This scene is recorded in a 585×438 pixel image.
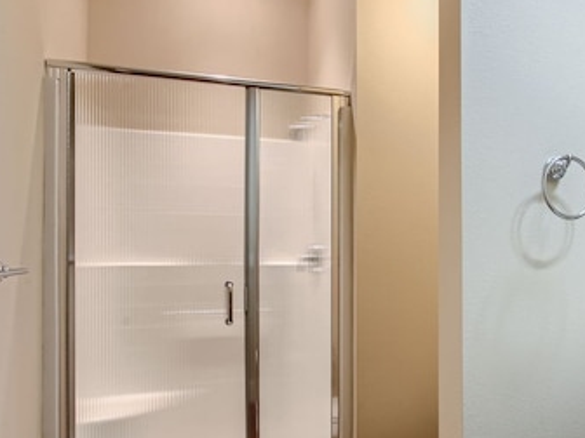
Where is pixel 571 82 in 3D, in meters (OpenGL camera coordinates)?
(0.78, 0.38, -1.33)

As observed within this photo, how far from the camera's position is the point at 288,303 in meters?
2.27

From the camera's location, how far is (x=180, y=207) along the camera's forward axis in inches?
87.3

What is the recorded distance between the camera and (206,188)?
224 centimetres

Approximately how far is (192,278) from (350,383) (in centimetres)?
82

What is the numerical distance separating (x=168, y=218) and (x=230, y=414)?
86 centimetres

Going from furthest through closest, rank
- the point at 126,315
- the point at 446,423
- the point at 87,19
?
the point at 87,19
the point at 126,315
the point at 446,423

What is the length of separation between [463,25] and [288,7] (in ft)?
6.72

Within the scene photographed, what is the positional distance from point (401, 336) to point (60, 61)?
1.73 meters

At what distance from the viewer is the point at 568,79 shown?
1326mm

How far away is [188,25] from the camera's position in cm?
305

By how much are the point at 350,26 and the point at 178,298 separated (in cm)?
139

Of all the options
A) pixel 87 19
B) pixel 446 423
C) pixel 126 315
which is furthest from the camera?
pixel 87 19

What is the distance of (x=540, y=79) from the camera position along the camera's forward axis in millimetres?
1306

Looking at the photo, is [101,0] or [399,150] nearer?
[399,150]

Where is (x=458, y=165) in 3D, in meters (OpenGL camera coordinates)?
(0.43, 0.14, -1.27)

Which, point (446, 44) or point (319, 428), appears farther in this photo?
point (319, 428)

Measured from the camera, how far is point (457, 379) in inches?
49.5

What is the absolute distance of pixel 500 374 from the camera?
125cm

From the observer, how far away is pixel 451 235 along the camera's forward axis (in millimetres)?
1286

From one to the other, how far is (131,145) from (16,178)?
528mm

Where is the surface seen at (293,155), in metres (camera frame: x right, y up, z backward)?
(0.02, 0.28, -2.32)
